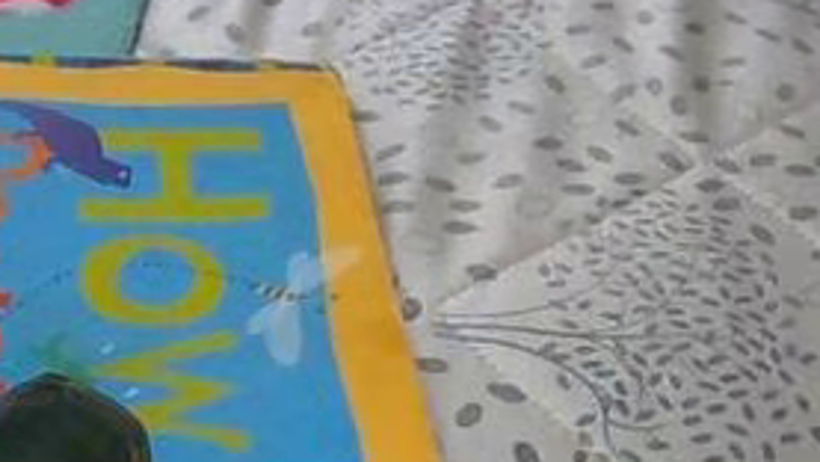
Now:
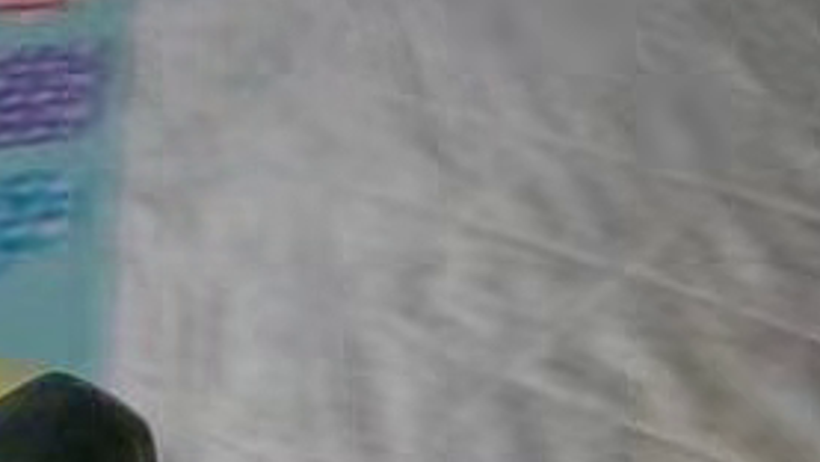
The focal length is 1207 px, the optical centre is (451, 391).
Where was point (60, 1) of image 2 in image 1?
out of view
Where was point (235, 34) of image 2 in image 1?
out of view
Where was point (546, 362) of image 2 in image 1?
out of view
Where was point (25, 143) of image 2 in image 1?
out of view
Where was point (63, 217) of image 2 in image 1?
out of view
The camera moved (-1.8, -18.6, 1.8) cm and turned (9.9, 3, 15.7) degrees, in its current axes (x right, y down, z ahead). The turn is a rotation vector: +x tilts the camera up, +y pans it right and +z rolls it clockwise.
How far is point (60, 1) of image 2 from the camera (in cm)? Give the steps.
Match in image 1: out of view, so can't triangulate
Estimated depth ~ 86.1 cm
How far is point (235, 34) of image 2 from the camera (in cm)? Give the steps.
Match in image 1: out of view, so can't triangulate
Estimated depth ~ 81.6 cm
